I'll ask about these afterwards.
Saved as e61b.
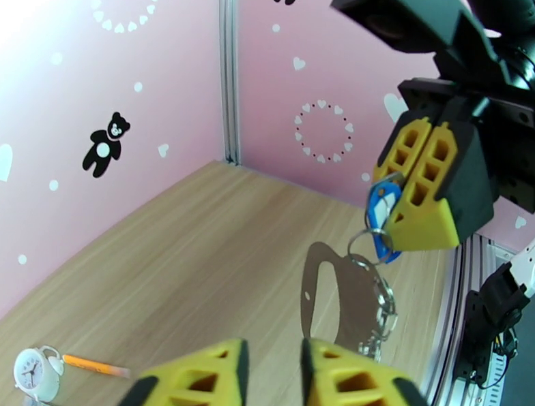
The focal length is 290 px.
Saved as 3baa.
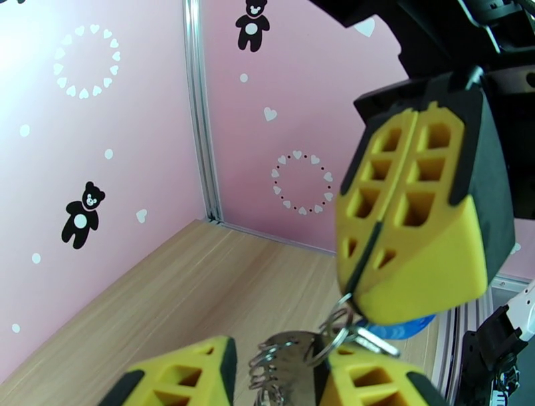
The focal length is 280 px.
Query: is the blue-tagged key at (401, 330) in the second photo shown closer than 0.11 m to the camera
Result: Yes.
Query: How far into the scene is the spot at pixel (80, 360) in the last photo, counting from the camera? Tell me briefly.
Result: Estimated at 0.372 m.
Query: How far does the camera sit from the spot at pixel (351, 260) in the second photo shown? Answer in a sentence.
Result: Its depth is about 0.075 m.
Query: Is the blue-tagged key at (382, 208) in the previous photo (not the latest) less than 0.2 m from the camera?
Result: Yes.
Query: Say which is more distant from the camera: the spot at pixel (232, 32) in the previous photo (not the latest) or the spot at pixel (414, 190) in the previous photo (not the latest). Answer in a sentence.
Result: The farther one is the spot at pixel (232, 32) in the previous photo (not the latest).
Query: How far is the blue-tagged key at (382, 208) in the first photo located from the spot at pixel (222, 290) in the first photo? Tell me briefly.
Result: Approximately 0.392 m.
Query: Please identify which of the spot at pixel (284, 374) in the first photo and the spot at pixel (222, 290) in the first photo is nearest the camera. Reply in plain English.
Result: Going with the spot at pixel (284, 374) in the first photo.
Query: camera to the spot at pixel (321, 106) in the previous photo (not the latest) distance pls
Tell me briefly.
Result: Somewhere near 0.681 m.
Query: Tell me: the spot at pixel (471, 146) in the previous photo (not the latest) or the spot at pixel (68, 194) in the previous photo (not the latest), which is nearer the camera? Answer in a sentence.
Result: It's the spot at pixel (471, 146) in the previous photo (not the latest).
